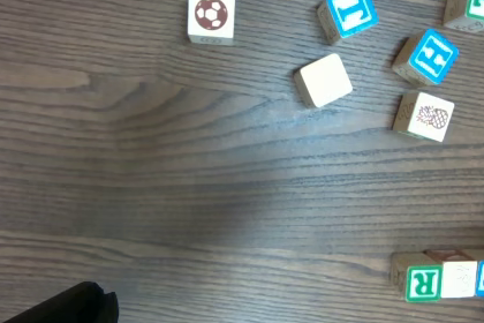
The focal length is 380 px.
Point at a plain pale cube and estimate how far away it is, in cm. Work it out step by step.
Location: (322, 77)
Edge pixels: (299, 93), (345, 71)
Size in pixels = sqrt((345 - 299)**2 + (93 - 71)**2) = 51 px
True size ~ 3.6 cm
Distance = focal length * true size / size in pixels = 380 * 3.6 / 51 = 26.8 cm
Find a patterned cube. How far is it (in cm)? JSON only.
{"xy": [347, 14], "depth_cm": 26.1}
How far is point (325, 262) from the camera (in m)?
0.315
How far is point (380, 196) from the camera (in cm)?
31.5
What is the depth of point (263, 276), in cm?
30.9
